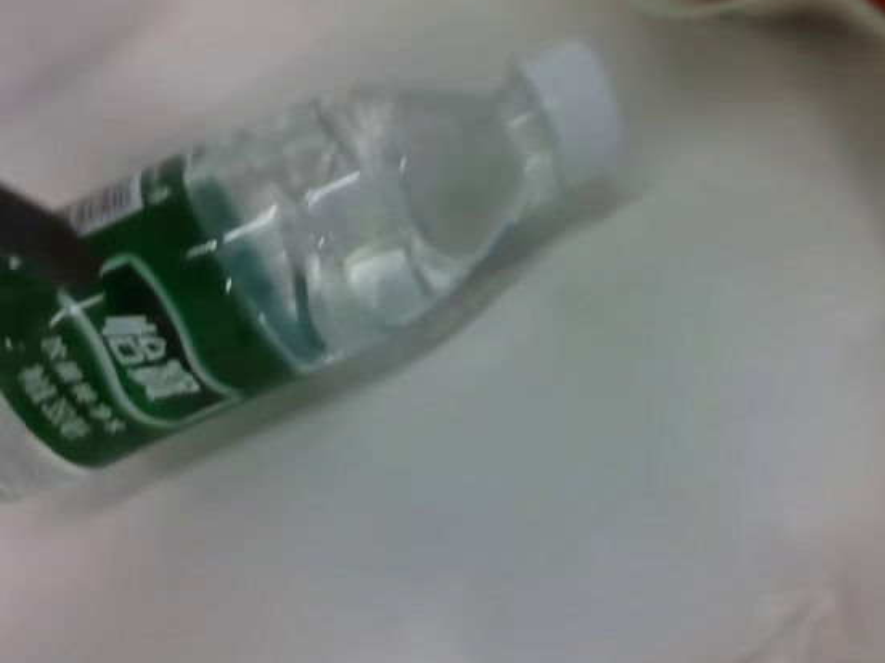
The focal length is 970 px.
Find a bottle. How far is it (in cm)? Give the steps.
Pixel: (280, 249)
Edge pixels: (237, 132), (338, 361)
Apparent span = √((338 − 237)² + (361 − 132)²) = 250 px
True span ≈ 5.8 cm
Depth = focal length × true span ÷ apparent span = 970 × 5.8 ÷ 250 = 22.5 cm
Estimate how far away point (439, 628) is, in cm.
23.0
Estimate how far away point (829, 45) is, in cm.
27.3
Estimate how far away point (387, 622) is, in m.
0.23
